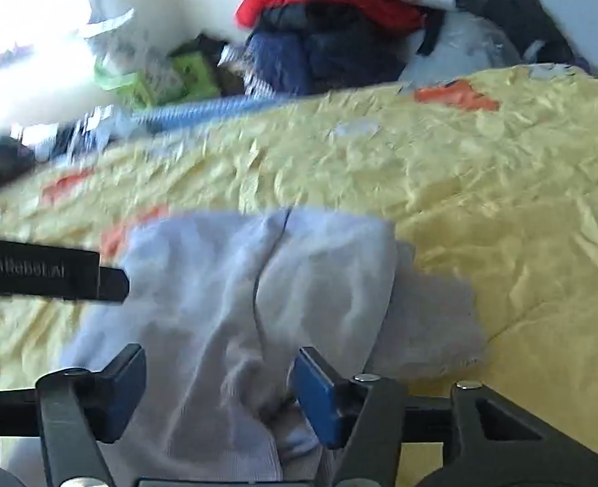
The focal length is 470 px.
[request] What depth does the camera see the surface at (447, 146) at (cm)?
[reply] roughly 41.4 cm
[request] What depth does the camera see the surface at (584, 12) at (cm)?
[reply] roughly 144.0 cm
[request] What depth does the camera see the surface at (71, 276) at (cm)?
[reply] roughly 15.0 cm
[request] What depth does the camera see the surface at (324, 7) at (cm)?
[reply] roughly 138.8 cm
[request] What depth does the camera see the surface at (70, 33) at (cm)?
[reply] roughly 216.7 cm
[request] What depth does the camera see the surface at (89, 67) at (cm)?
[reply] roughly 227.5 cm
